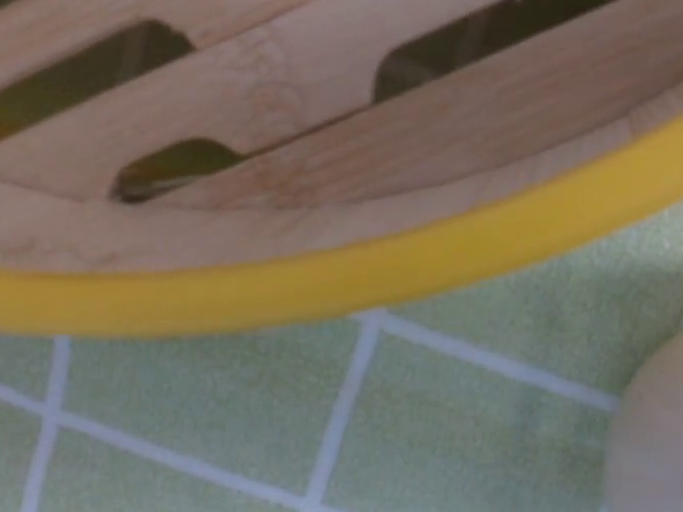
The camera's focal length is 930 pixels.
Euclidean the spot at (454,425)–the spot at (114,194) (centimetres)	6.6
distant one of the spot at (605,342), the spot at (304,313)	spot at (605,342)
the spot at (454,425) distance from lens (centimetres)	15.4
extra camera distance the spot at (124,136) compared to the spot at (560,210) (centimetres)	4.7
the spot at (114,194) depth (from camera) (centimetres)	12.7
3D dist the spot at (124,136) to the spot at (304,313) (centimetres)	4.9
the spot at (338,159) observed depth (centimetres)	11.6
Euclidean the spot at (605,342)–the spot at (338,159) (centimetres)	5.6
